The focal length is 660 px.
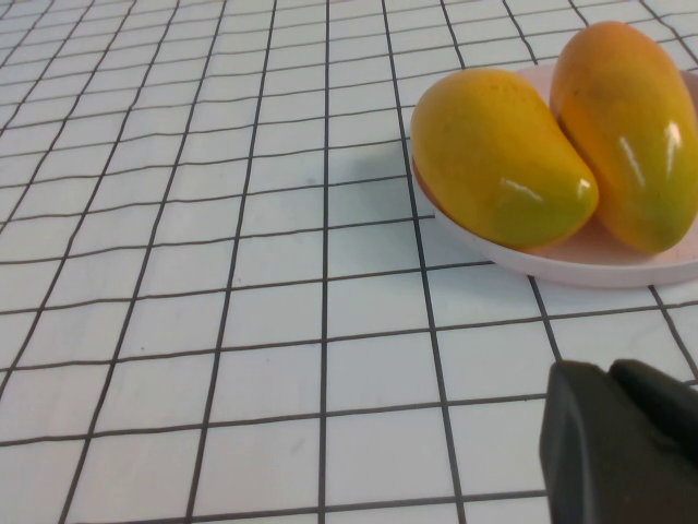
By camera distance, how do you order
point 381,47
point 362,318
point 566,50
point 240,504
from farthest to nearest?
point 381,47 → point 566,50 → point 362,318 → point 240,504

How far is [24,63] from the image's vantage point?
0.579 m

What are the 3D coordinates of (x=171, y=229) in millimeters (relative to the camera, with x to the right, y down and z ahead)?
(-97, -23, 370)

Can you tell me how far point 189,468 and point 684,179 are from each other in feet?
0.747

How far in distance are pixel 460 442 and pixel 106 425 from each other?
0.145 m

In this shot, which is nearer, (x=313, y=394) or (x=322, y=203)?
(x=313, y=394)

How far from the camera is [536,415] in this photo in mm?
250

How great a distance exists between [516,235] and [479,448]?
0.306 ft

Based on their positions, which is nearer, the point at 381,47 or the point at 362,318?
the point at 362,318

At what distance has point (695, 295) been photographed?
0.282 metres

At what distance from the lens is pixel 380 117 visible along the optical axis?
42.8cm

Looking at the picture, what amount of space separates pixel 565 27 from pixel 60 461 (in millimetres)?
433

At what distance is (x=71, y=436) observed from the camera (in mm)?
274

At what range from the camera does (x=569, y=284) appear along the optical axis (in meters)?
0.291

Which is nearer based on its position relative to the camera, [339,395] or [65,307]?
[339,395]

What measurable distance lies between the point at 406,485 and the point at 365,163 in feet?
0.688

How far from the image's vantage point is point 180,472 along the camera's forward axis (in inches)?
10.01

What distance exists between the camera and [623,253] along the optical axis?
0.988ft

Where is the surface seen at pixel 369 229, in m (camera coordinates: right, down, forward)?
(0.013, -0.021, 0.345)

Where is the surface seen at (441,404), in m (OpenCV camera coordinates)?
(0.038, 0.053, 0.259)

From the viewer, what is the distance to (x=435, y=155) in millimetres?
307

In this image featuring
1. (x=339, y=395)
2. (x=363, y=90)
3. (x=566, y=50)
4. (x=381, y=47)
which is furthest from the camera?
(x=381, y=47)

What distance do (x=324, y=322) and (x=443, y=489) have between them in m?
0.096
